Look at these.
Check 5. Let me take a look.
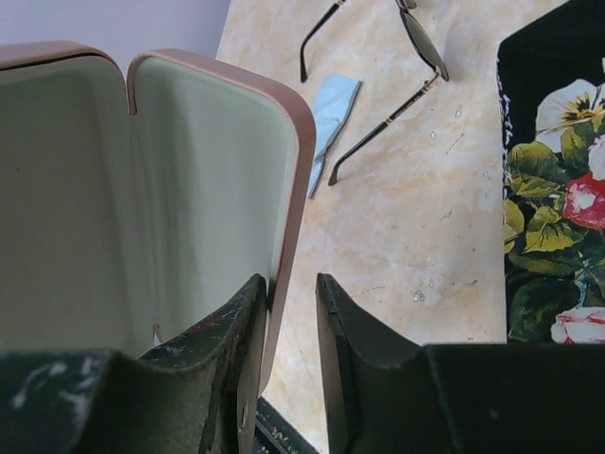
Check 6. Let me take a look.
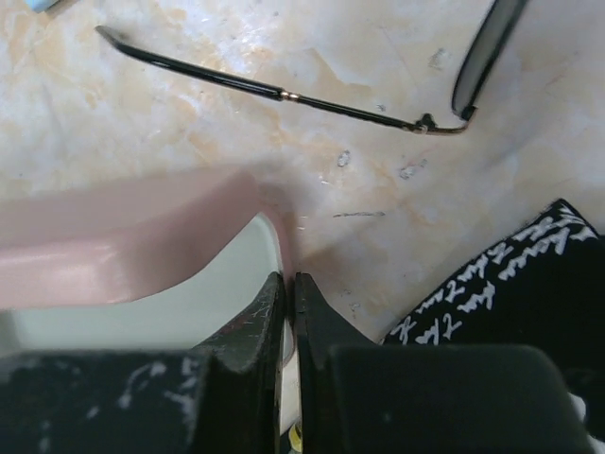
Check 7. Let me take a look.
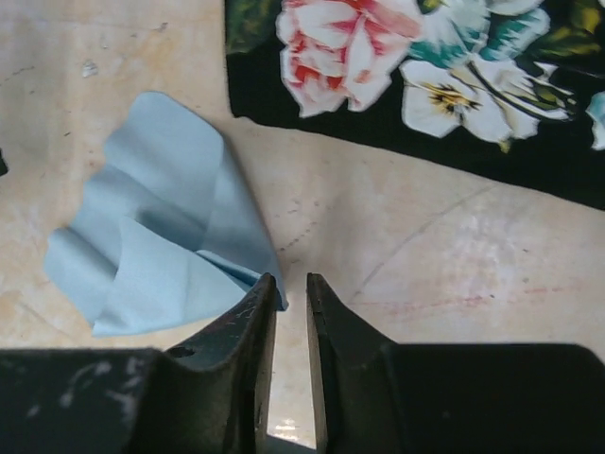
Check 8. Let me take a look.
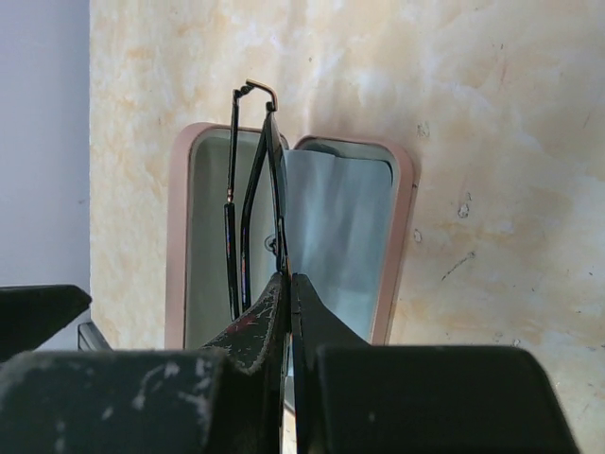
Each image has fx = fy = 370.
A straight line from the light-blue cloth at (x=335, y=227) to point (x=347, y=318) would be 0.05 m long.
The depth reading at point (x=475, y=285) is 0.15 m.
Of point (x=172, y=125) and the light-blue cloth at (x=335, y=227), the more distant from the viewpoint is point (x=172, y=125).
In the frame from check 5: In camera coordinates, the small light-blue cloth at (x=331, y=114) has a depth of 0.38 m.
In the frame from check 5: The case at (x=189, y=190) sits 0.15 m from the camera.
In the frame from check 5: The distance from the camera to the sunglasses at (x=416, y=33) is 0.27 m.
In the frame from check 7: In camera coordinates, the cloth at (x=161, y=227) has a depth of 0.18 m.
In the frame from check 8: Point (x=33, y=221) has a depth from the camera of 0.52 m.
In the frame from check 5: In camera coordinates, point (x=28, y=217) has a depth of 0.12 m.
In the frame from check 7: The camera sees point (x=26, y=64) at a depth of 0.19 m.
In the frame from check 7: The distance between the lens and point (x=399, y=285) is 0.16 m.
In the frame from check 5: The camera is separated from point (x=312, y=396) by 0.35 m.
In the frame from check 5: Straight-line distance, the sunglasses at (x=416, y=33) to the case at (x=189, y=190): 0.22 m.
